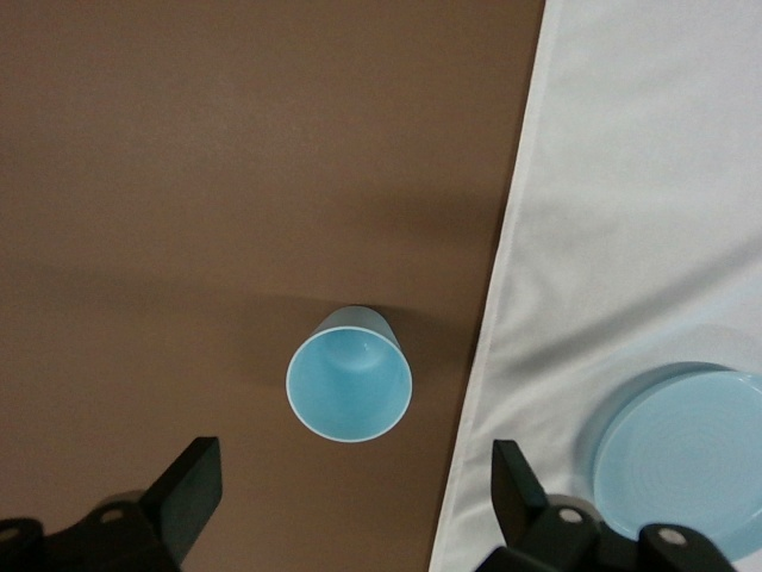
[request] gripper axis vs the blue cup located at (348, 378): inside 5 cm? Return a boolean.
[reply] true
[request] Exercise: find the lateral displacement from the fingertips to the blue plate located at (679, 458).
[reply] The lateral move that lines the hand up with the blue plate is 25.9 cm to the right.
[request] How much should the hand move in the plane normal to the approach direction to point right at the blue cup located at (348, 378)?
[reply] In the gripper frame, pointing the fingers straight at the blue cup located at (348, 378) calls for a shift of 1.9 cm to the left and 2.3 cm down.
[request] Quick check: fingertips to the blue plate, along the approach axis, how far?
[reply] The forward distance from the fingertips along the approach axis to the blue plate is 21.5 cm.
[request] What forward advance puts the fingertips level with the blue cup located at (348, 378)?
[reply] The remaining forward travel before the fingers are even with the blue cup located at (348, 378) is 19.6 cm.
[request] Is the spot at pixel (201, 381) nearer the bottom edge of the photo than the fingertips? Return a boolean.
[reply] False.
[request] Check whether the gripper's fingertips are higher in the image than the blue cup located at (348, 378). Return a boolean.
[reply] False.
